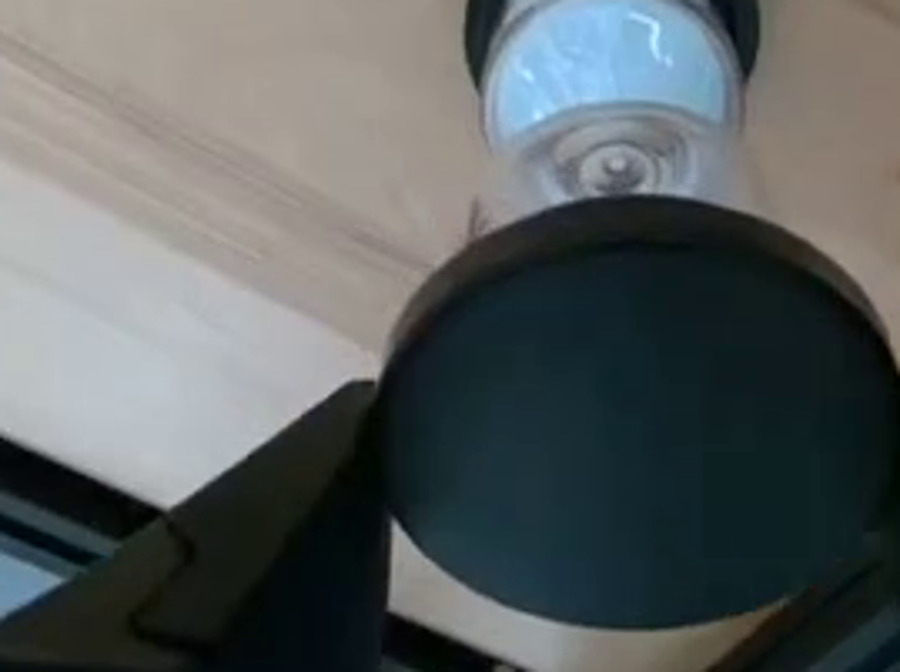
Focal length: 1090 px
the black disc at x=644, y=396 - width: 4.4 centimeters
